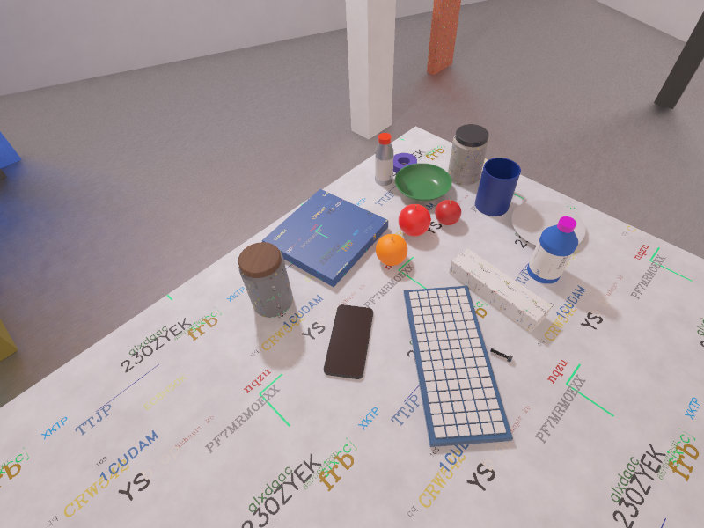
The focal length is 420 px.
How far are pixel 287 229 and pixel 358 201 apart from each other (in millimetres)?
200

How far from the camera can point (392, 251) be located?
86.4cm

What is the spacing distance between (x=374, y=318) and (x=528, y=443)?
1.098 ft

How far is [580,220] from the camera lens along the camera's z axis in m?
0.955

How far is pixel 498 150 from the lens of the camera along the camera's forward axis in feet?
8.294

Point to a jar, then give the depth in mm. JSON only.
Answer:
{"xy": [468, 154], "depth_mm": 992}

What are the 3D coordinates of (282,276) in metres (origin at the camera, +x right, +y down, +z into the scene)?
(-0.127, 0.023, 0.768)

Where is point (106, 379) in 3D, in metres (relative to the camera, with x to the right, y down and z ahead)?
(-0.444, 0.210, 0.765)

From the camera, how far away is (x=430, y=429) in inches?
26.48

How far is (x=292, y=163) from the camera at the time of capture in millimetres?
2530

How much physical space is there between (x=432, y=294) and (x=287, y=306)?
288 mm

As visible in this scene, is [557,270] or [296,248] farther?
[296,248]

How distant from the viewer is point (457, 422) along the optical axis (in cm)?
67.5

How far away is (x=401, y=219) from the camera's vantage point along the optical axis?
92.9cm

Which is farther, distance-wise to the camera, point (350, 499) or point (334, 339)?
point (334, 339)

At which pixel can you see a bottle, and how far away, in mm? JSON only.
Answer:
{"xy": [553, 251], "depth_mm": 794}

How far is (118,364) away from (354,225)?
54.5cm

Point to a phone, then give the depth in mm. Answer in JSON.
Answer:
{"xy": [348, 342], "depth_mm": 785}

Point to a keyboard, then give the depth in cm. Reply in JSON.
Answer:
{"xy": [454, 369], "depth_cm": 73.7}

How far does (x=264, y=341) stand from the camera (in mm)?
804
